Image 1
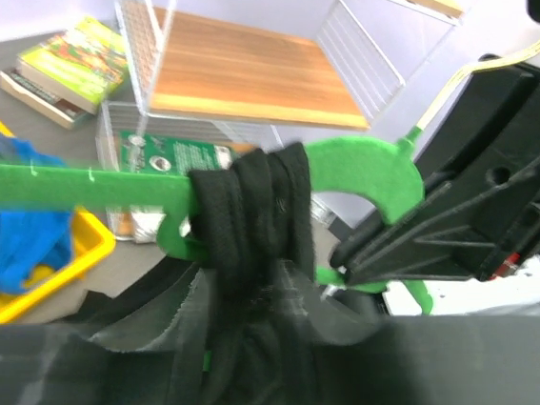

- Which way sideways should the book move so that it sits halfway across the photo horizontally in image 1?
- right
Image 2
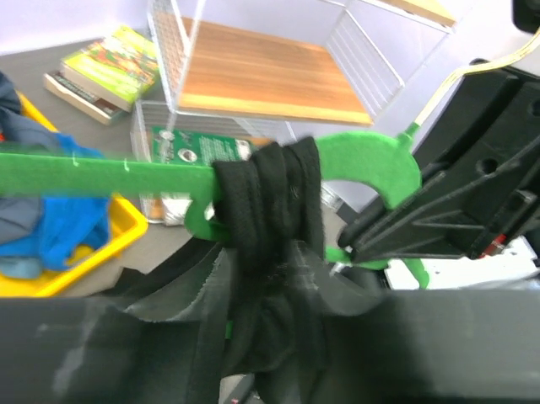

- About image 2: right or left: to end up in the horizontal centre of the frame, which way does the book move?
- right
